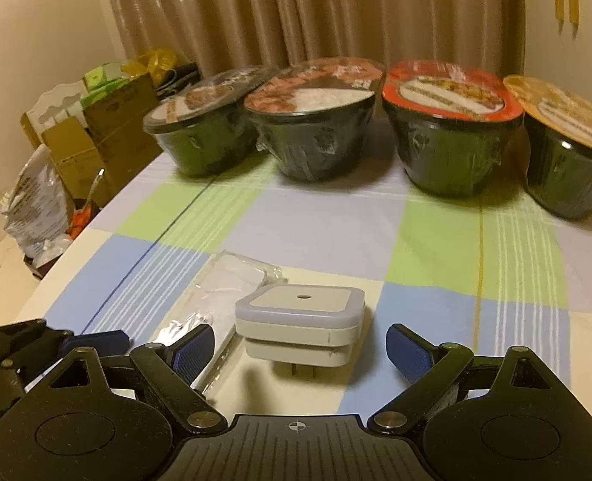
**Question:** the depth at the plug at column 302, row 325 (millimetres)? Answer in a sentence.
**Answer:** The camera's distance to the plug at column 302, row 325 comes out to 141 mm.

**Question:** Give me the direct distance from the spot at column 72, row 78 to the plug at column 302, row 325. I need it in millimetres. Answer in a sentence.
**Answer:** Measured point to point, the spot at column 72, row 78 and the plug at column 302, row 325 are 1800 mm apart.

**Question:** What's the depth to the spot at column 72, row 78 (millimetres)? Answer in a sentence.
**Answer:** The camera is separated from the spot at column 72, row 78 by 1194 mm.

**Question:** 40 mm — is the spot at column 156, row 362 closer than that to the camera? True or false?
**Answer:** False.

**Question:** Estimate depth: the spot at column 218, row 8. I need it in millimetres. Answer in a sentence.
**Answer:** The camera is separated from the spot at column 218, row 8 by 1083 mm.

